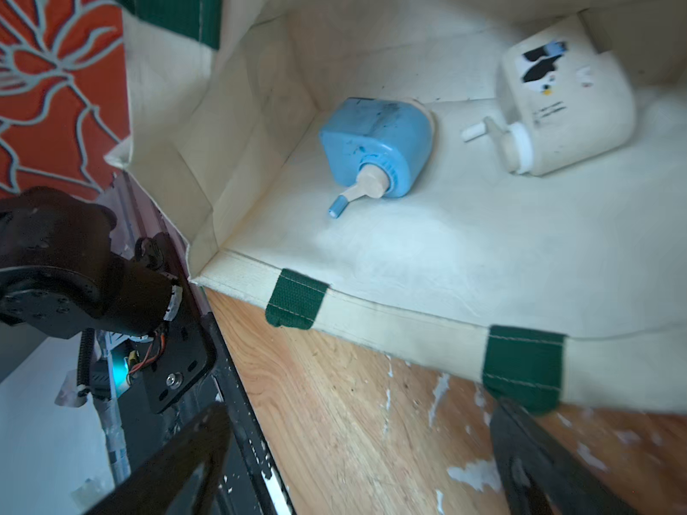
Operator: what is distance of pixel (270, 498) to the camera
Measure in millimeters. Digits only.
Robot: 216
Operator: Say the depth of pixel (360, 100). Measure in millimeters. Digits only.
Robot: 246
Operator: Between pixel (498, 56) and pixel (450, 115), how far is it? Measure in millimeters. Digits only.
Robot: 54
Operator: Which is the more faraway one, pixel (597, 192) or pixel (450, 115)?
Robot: pixel (450, 115)
